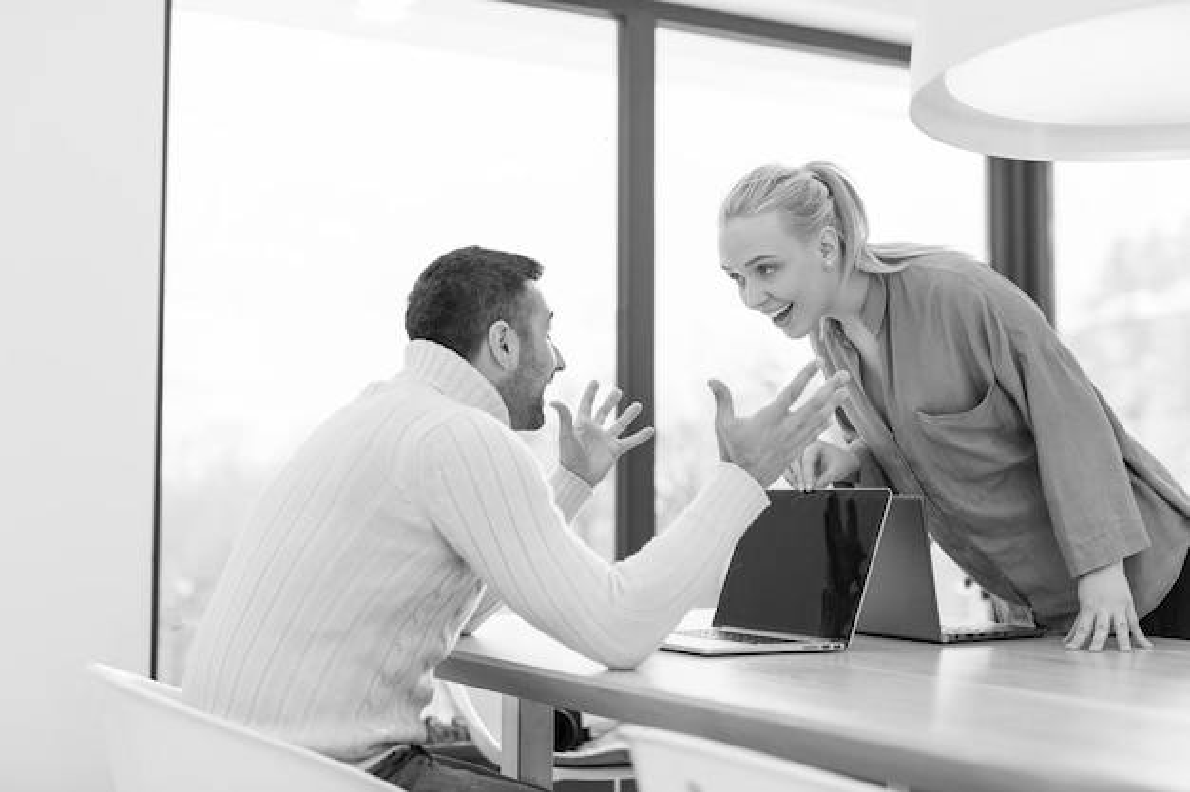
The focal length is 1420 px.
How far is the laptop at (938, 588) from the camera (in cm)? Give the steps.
Edge pixels: (856, 629), (1041, 629)
Actual span ≈ 26.7 cm
Span in the image = 1041 − 856 = 185 px
Depth = focal length × actual span ÷ span in the image = 1420 × 26.7 ÷ 185 = 204.9 cm
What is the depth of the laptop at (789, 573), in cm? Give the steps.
Edge pixels: (661, 648), (890, 494)
Actual span ≈ 38.7 cm
Span in the image = √((890 − 661)² + (648 − 494)²) = 276 px
Depth = focal length × actual span ÷ span in the image = 1420 × 38.7 ÷ 276 = 199.1 cm
